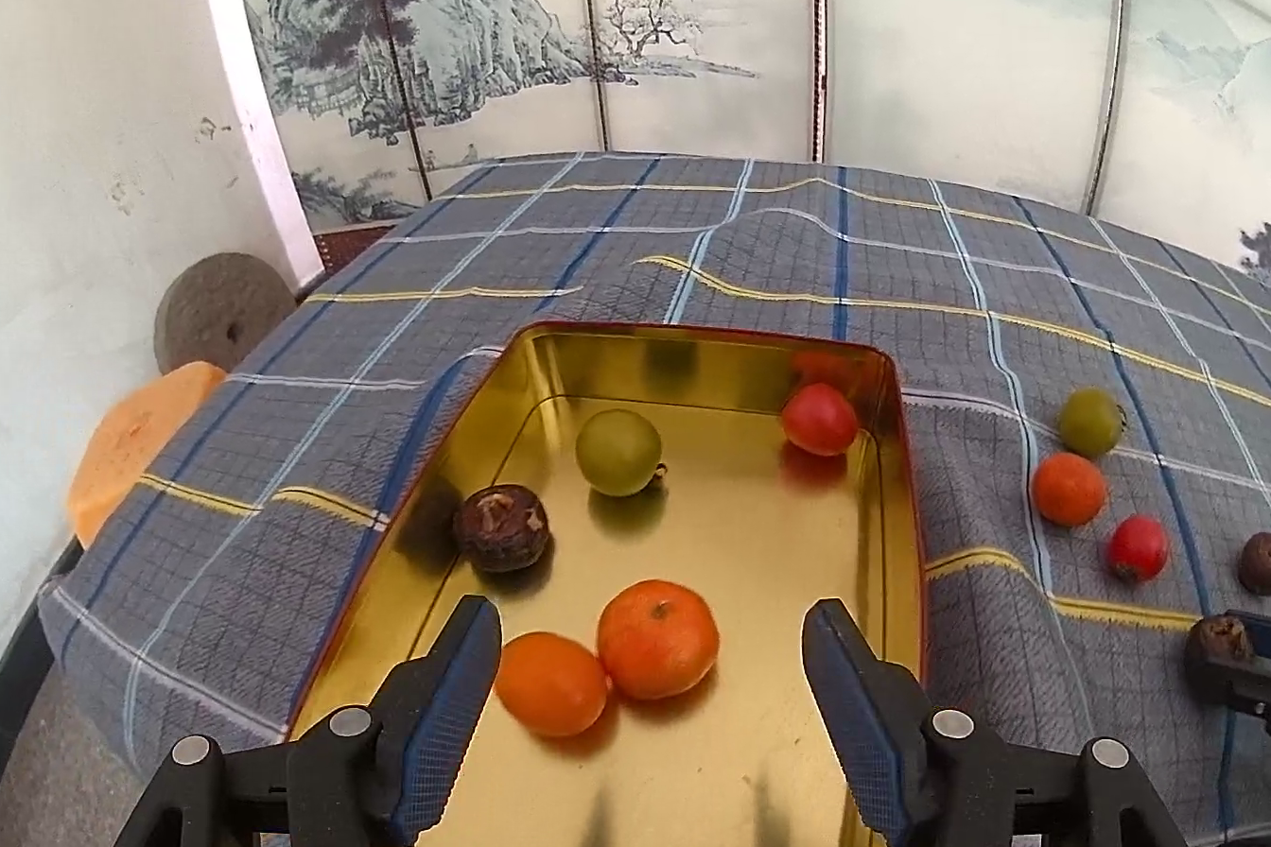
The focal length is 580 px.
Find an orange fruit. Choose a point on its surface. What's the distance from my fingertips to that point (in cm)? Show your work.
Where the fingertips would meet: at (647, 605), depth ≈ 13.1 cm
Orange fruit: at (658, 634), depth ≈ 17.5 cm
Ahead = object depth − fingertip depth = 17.5 − 13.1 = 4.4 cm
Right of the fingertips ≈ 0.3 cm
Down from the fingertips ≈ 2.1 cm
Distance = √(ahead² + right² + down²) = √(4.4² + 0.3² + 2.1²) = 4.9 cm
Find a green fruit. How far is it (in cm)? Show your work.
Pixel: (617, 442)
Opposite edges: (618, 409), (618, 496)
Size in pixels = 496 − 409 = 87 px
True size ≈ 3.6 cm
Depth = focal length × true size / size in pixels = 580 × 3.6 / 87 = 24.0 cm
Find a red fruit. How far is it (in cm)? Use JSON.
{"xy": [1137, 549], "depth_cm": 18.1}
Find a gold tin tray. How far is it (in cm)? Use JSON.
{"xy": [701, 827], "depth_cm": 15.8}
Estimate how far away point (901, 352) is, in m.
0.313
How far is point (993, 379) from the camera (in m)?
0.279
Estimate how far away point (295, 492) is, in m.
0.243
